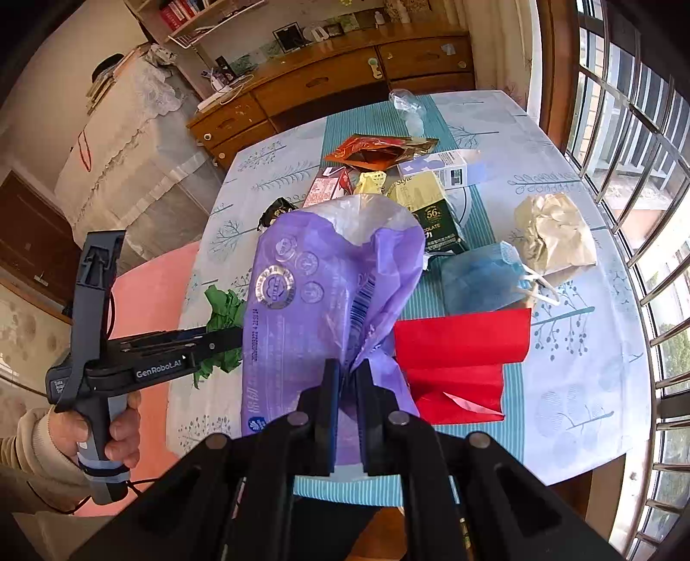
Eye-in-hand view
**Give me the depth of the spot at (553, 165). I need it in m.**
0.260 m

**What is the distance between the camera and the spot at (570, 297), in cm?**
20.2 cm

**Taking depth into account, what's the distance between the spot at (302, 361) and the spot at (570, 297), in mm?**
271 mm

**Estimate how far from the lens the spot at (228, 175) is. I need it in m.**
0.511 m

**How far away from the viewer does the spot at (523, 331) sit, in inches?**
5.2 in

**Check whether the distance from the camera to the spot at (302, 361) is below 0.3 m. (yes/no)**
Yes

